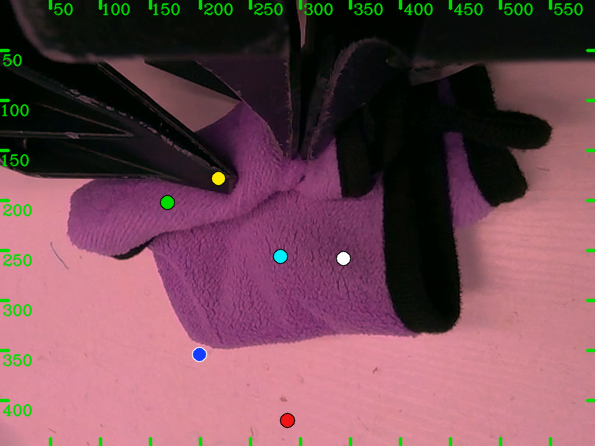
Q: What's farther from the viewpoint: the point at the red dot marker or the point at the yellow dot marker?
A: point at the red dot marker
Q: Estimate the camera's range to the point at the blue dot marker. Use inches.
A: 8.6
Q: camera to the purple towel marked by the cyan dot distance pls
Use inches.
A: 6.1
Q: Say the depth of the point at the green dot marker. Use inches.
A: 6.3
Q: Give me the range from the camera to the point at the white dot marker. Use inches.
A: 5.7
